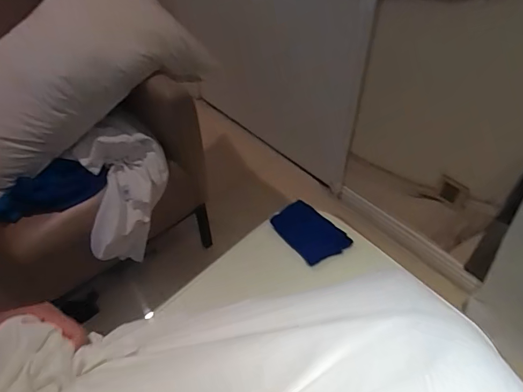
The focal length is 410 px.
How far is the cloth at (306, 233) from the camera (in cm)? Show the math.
Endpoints: (285, 206), (334, 256)
True size ≈ 14.3 cm
Apparent size = √((334 − 285)² + (256 − 206)²) = 70 px
Distance from the camera = focal length × true size ÷ apparent size = 410 × 14.3 ÷ 70 = 83.8 cm
